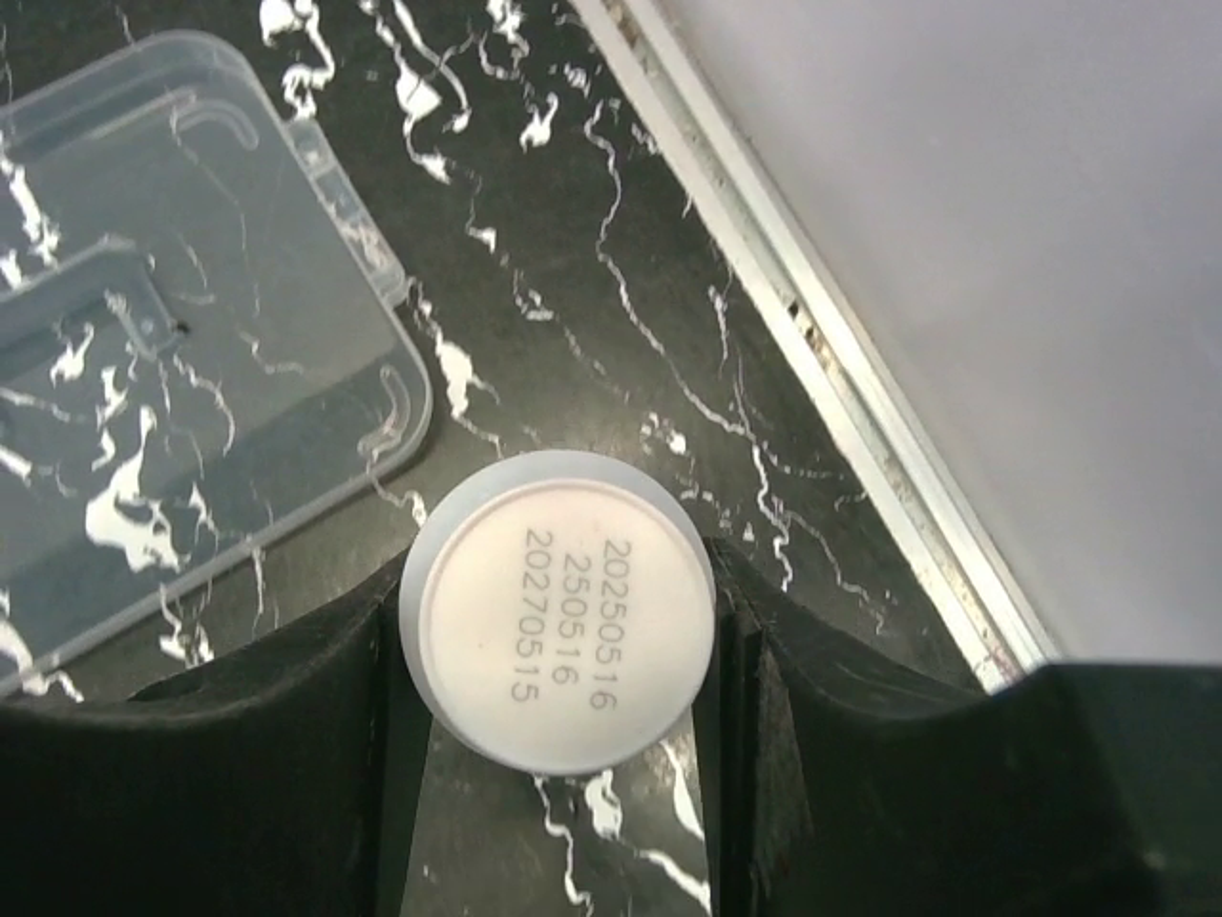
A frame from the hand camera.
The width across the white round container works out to 42 mm.
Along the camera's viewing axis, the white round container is 98 mm out.
